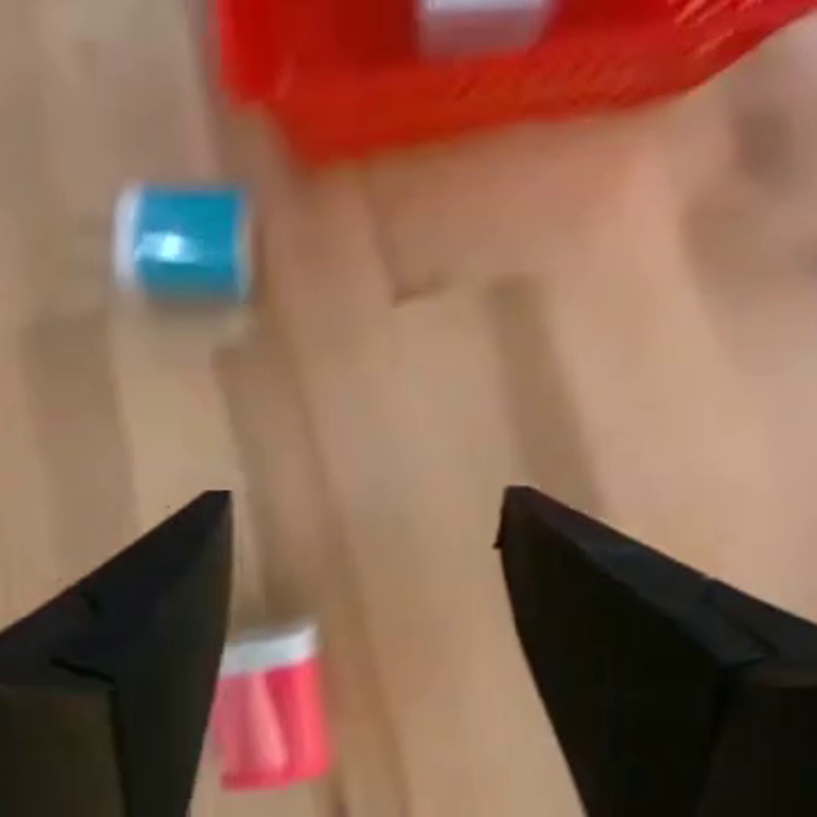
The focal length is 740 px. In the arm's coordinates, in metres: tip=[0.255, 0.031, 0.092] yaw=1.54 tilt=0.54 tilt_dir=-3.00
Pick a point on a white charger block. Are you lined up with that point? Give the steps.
White charger block: pixel (464, 35)
Going straight down, the gripper lands at: (387, 528)
Gap right in the picture ≈ 0.026 m
Gap up in the picture ≈ 0.145 m
Picture right, in the arm's axes = (cos(yaw), sin(yaw)) = (cos(1.54), sin(1.54)) = (0.031, 1.000)
Picture up, in the arm's axes = (-sin(yaw), cos(yaw)) = (-1.000, 0.031)
Move = gap right × picture right + gap up × picture up = 0.026 × (0.031, 1.000) + 0.145 × (-1.000, 0.031) = (-0.144, 0.030) m
New position = tip + move = (0.255, 0.031) + (-0.144, 0.030) = (0.111, 0.061) m
Length of the move = √((-0.144)² + 0.030²) = 0.147 m
Lined up (within 0.02 m)? 0.147 ≥ 0.02, so no
